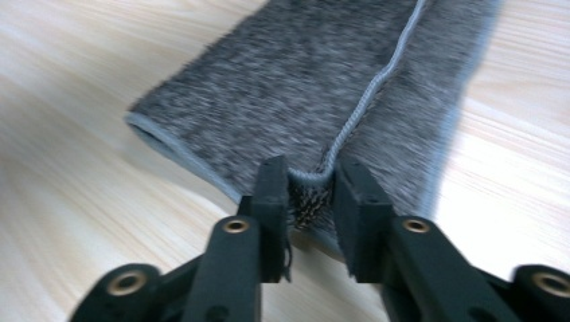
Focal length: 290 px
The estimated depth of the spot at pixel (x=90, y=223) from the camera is 13.6 centimetres.
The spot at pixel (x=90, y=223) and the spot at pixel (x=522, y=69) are 24.8 centimetres apart.
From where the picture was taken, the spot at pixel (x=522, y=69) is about 17.1 centimetres away.
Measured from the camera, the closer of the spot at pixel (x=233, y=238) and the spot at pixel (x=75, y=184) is the spot at pixel (x=233, y=238).
